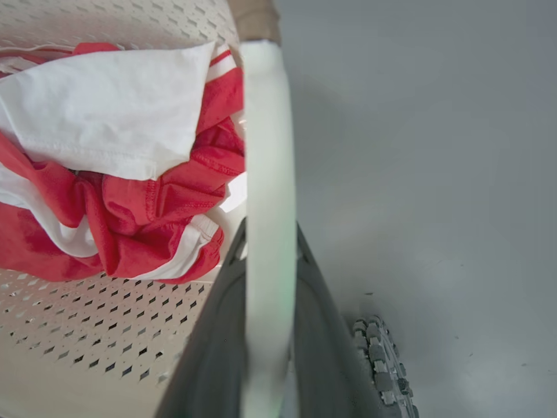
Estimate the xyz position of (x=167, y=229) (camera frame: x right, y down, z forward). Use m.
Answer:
(-0.090, 0.017, 0.227)

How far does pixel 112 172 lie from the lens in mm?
198

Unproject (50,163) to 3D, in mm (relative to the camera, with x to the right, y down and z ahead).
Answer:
(-160, -32, 188)

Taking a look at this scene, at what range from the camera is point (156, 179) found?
20.8 cm

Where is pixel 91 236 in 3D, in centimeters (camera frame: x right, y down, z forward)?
(-14.4, 2.1, 21.1)

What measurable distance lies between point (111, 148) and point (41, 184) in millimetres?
52

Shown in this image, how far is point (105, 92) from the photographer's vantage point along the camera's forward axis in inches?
7.24

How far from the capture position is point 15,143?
18.2cm

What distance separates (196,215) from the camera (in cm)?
23.9

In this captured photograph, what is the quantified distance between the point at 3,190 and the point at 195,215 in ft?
0.44

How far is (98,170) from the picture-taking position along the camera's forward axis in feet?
0.65

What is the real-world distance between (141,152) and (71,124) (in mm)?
49

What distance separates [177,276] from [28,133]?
5.87 inches

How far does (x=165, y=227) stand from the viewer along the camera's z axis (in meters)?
0.23

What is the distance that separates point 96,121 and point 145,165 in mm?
43

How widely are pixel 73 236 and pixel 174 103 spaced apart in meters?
0.13

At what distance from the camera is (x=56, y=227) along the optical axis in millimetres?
198

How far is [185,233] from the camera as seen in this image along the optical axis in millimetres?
230
